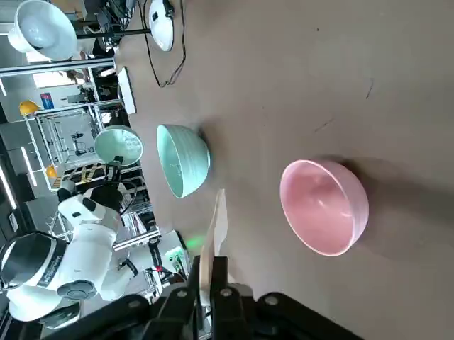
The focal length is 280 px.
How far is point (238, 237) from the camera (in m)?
0.692
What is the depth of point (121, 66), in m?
1.468
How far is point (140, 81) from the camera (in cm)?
118.5
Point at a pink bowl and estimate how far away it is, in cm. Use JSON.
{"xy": [323, 198], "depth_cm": 36.7}
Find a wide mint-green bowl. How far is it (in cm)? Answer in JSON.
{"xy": [183, 151], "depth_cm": 62.8}
